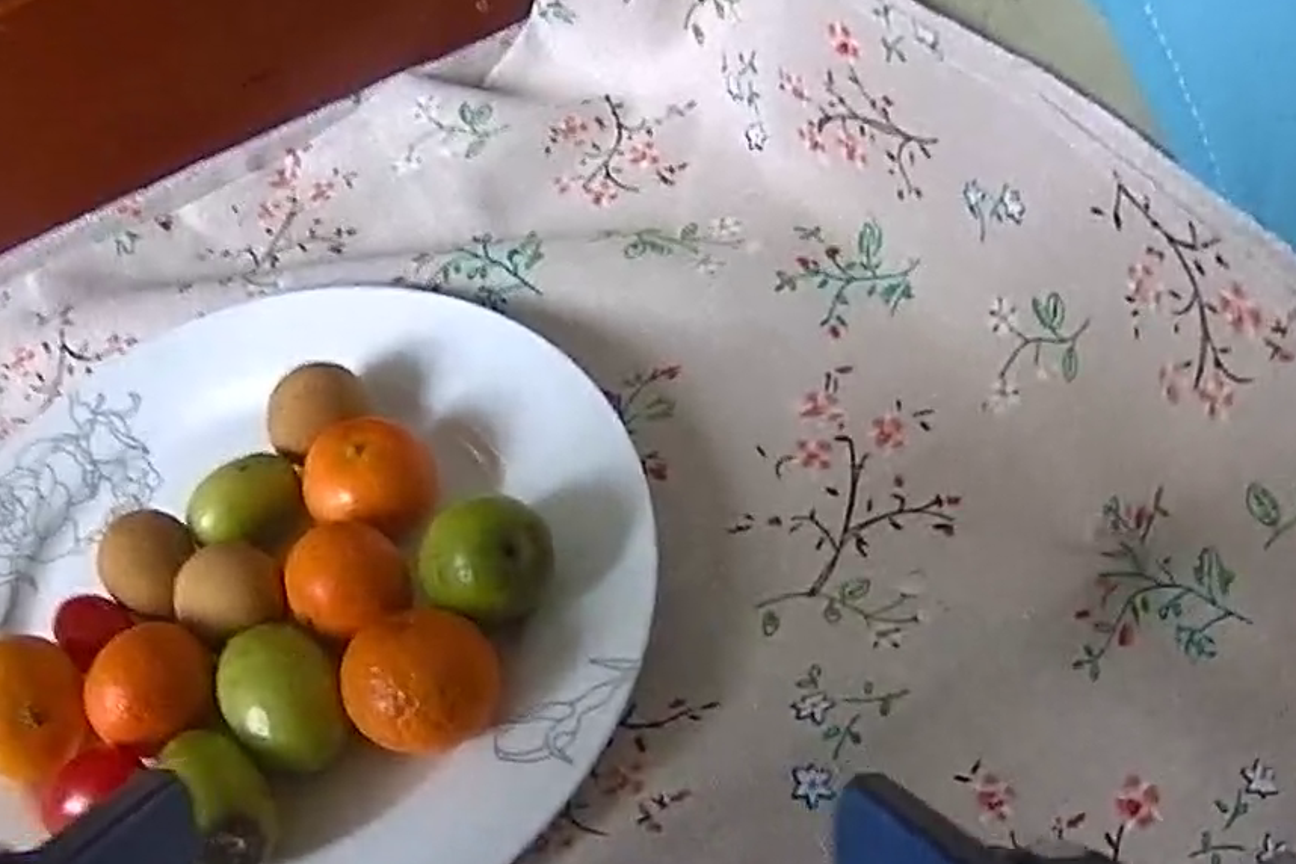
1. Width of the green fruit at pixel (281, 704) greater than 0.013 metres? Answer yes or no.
Yes
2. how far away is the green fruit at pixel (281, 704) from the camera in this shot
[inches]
About 9.3 inches
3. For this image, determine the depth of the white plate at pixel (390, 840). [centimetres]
About 23.1 centimetres
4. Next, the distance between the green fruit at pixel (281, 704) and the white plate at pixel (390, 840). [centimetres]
About 3.7 centimetres
